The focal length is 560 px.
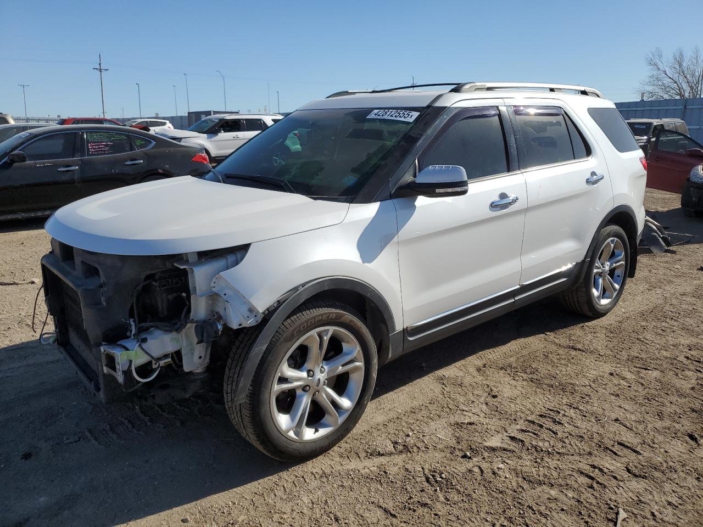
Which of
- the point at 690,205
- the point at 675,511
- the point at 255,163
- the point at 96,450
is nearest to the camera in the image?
the point at 675,511

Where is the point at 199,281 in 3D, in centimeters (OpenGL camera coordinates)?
(-74, -9, -272)

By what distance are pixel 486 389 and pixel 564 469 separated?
0.94 meters

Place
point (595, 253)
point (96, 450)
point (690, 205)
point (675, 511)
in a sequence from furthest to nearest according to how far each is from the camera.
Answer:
point (690, 205), point (595, 253), point (96, 450), point (675, 511)

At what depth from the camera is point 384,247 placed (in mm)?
3260

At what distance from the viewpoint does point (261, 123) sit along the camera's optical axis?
1720 cm

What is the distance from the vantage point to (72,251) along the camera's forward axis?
322 centimetres

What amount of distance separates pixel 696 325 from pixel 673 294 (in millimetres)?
969

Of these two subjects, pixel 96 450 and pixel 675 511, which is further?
pixel 96 450

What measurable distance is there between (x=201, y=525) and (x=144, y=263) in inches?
50.9

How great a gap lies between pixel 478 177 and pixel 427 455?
1.86 m

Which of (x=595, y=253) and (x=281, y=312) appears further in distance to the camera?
(x=595, y=253)

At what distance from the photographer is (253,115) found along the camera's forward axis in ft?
55.8

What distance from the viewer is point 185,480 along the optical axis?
300cm

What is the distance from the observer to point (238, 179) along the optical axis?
3.84 meters

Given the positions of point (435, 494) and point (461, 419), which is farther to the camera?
point (461, 419)

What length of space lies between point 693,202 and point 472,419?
8.66 m

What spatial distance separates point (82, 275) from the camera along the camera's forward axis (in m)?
2.96

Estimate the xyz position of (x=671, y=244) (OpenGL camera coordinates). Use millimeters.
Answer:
(4735, 288, -8320)

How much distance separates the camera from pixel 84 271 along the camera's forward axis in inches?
116

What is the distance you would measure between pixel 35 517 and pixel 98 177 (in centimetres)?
712

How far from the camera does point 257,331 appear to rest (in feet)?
9.19

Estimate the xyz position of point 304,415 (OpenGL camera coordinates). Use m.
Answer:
(-0.25, -0.82, -3.05)
